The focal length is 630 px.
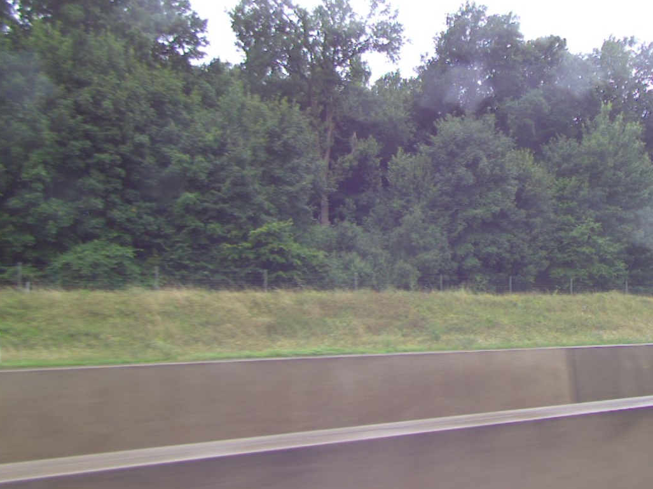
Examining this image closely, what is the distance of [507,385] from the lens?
6218 mm

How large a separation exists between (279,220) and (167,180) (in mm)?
7842

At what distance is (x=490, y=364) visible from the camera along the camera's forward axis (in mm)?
6163

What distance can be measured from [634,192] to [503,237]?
15109mm

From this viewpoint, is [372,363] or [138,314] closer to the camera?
[372,363]

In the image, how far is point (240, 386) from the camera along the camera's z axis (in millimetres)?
5132

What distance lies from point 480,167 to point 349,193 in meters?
17.4

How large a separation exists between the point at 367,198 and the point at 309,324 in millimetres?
33078

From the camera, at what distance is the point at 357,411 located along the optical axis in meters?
5.47

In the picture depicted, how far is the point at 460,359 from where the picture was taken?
19.8 ft

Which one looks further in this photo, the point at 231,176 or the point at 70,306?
the point at 231,176

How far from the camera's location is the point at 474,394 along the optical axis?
599 centimetres

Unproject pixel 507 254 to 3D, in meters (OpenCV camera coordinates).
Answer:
(13.88, 0.70, 46.87)

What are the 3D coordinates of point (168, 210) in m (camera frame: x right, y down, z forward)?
(-9.11, -1.87, 38.33)

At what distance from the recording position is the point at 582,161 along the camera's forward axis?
52.3 metres

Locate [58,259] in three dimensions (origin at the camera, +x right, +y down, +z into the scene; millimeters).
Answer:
(-13425, 785, 33597)

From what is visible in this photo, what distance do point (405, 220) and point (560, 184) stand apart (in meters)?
16.9

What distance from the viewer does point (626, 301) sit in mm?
38079

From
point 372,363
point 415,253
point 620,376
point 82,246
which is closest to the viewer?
point 372,363

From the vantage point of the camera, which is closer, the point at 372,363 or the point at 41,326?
the point at 372,363

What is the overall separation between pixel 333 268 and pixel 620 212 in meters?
27.8

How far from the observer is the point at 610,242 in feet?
162

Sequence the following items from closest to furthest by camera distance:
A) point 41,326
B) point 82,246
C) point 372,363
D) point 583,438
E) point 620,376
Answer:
point 583,438
point 372,363
point 620,376
point 41,326
point 82,246
